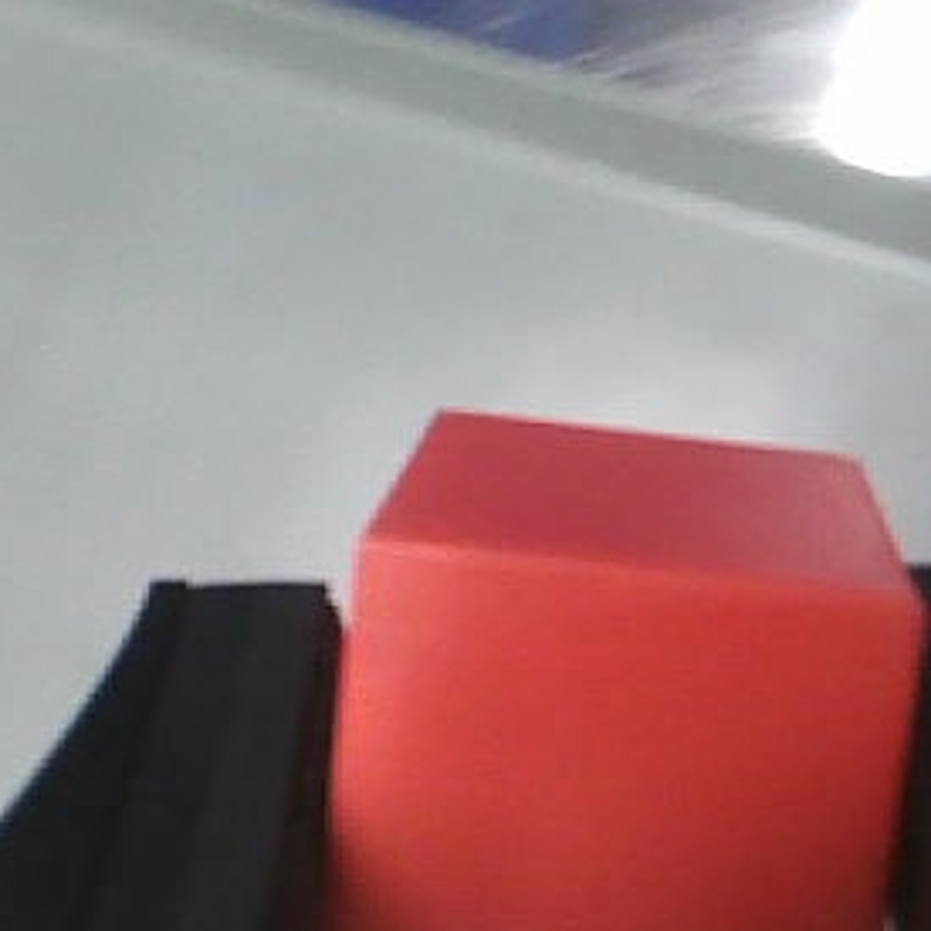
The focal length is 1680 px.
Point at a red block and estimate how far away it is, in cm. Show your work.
Pixel: (628, 682)
Endpoints: (338, 731), (897, 795)
Size in pixels = sqrt((897 - 338)**2 + (795 - 731)**2) = 563 px
Real size ~ 3.3 cm
Distance from the camera = focal length * real size / size in pixels = 1680 * 3.3 / 563 = 9.8 cm
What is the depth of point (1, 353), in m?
0.310
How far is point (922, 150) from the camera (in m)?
0.289
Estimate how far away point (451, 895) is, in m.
0.099
